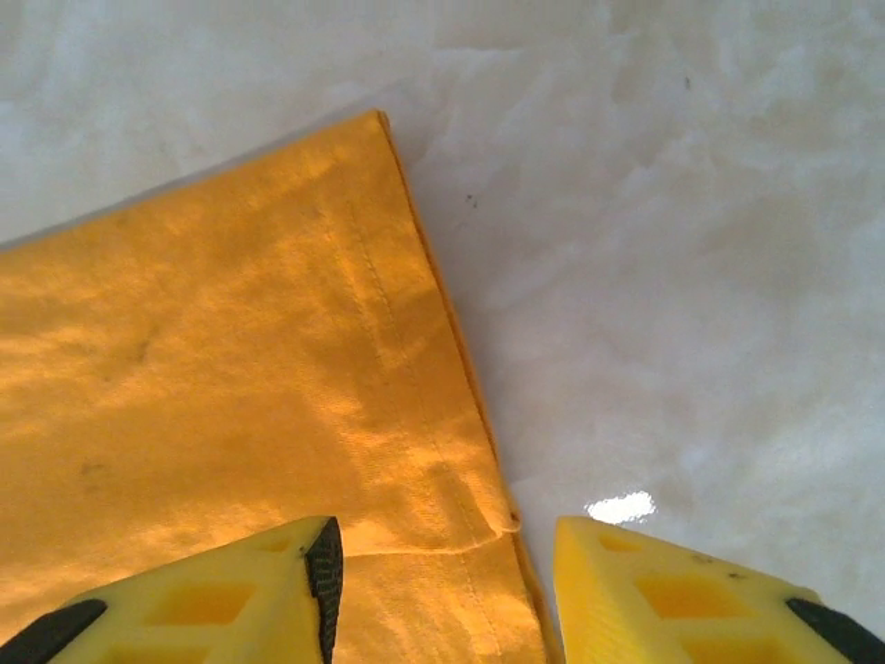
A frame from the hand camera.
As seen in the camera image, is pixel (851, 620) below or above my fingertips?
Below
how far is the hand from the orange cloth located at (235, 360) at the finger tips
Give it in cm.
About 8.2cm
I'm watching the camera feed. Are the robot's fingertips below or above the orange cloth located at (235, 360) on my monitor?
Below
